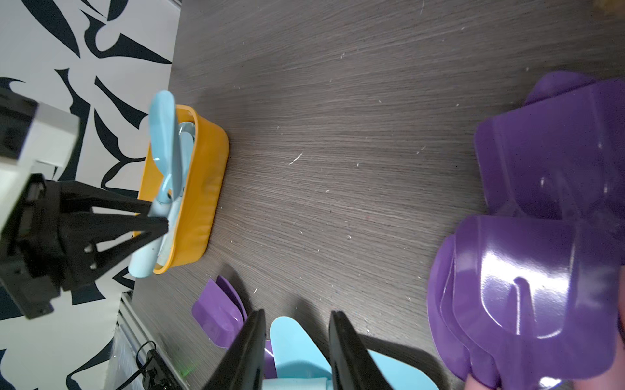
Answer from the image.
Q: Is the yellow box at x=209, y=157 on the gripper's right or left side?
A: Left
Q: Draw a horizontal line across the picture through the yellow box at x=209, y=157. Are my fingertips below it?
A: Yes
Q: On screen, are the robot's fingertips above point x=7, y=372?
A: Yes
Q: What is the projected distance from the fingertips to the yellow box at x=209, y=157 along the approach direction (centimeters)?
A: Roughly 24.7 cm
